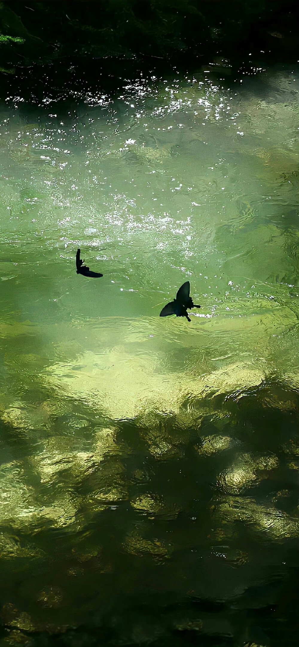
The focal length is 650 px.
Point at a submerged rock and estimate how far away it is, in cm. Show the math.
Pixel: (245, 472)
Edge pixels: (220, 486), (276, 456)
Size in pixels = sqrt((276 - 220)^2 + (486 - 456)^2) = 64 px
True size ≈ 22.0 cm
Depth = focal length * true size / size in pixels = 650 * 22.0 / 64 = 223.4 cm
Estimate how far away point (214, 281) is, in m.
2.398
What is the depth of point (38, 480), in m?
2.249
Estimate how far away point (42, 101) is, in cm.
256.5
